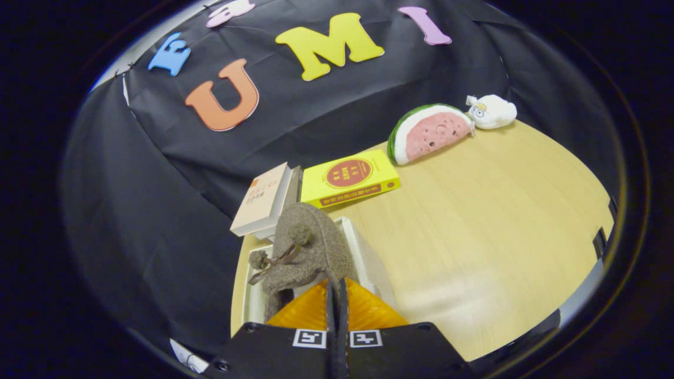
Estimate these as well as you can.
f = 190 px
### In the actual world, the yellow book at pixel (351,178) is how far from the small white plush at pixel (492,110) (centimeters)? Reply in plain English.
Around 56.6 cm.

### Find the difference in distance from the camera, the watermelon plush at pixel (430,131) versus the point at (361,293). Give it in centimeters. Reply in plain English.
About 35.8 cm.

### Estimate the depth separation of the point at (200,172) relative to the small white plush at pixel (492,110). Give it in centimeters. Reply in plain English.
By about 36.2 cm.

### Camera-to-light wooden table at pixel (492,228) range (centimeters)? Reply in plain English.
Maybe 27.1 cm.

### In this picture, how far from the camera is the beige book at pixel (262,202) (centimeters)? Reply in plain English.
I'd estimate 51.6 cm.

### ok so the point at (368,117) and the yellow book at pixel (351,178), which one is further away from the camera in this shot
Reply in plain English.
I'd go with the point at (368,117).

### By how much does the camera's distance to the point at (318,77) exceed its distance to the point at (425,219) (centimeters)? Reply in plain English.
About 23.3 cm.

